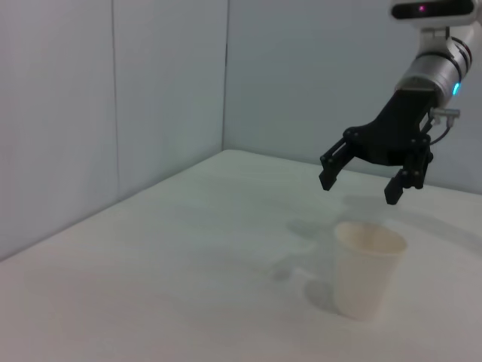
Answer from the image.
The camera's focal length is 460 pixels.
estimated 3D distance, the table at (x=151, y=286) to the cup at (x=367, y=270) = 220 mm.
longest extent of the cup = 96 mm.
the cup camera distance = 439 mm.
